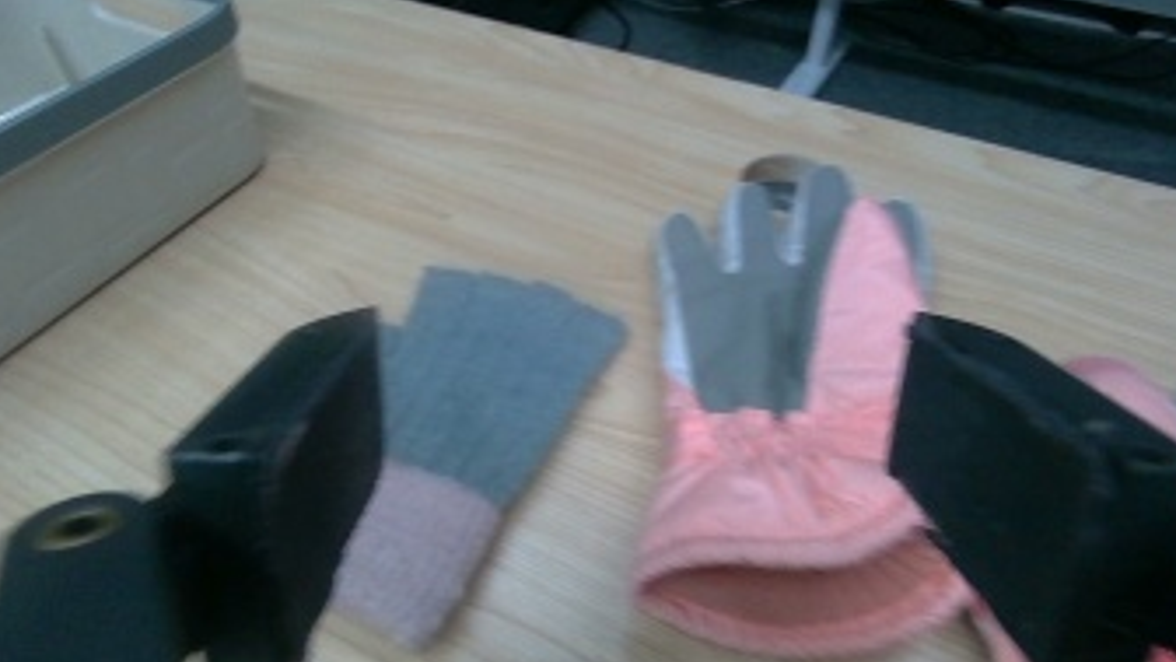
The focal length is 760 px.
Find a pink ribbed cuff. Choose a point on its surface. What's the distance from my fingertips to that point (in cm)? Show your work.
Where the fingertips would meet: at (622, 369), depth: about 11.2 cm
Pink ribbed cuff: at (421, 537), depth: about 24.1 cm
Ahead = object depth - fingertip depth = 24.1 - 11.2 = 12.9 cm
Right of the fingertips: about -5.3 cm
Down from the fingertips: about 6.1 cm
Distance = sqrt(ahead^2 + right^2 + down^2) = sqrt(12.9^2 + (-5.3)^2 + 6.1^2) = 15.2 cm
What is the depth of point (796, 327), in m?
0.271
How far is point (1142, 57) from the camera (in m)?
1.669
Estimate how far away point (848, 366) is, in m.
0.255
